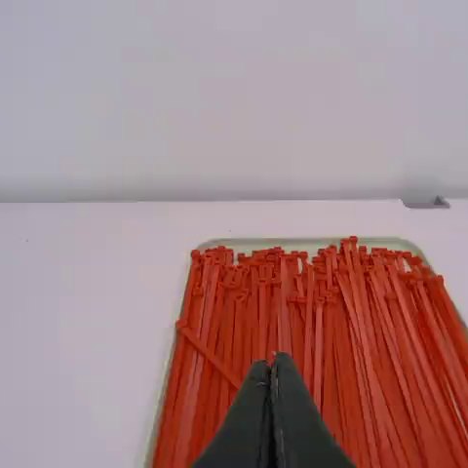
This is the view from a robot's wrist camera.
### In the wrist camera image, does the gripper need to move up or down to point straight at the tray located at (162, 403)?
Down.

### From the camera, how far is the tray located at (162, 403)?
28.3 cm.

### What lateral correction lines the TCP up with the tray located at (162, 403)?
Left 8.1 cm.

